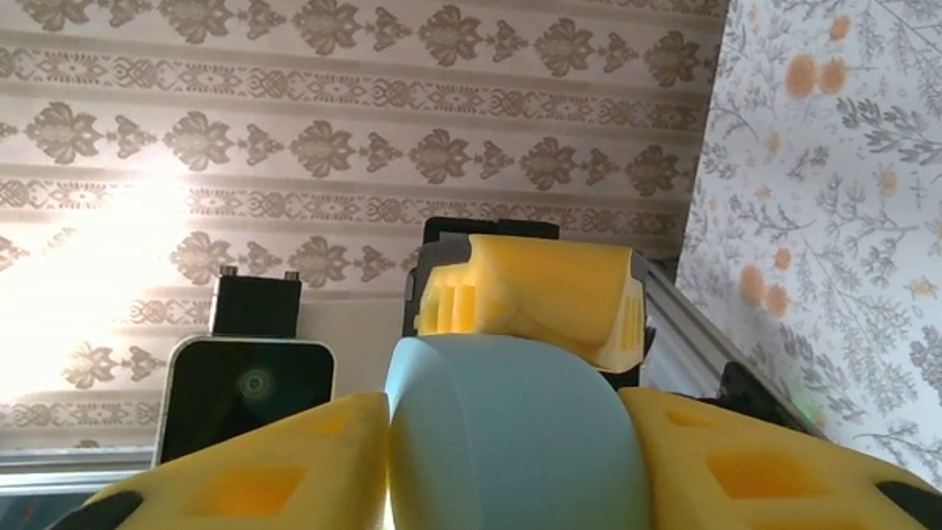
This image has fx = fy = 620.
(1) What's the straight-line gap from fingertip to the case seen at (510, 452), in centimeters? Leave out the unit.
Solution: 2.3
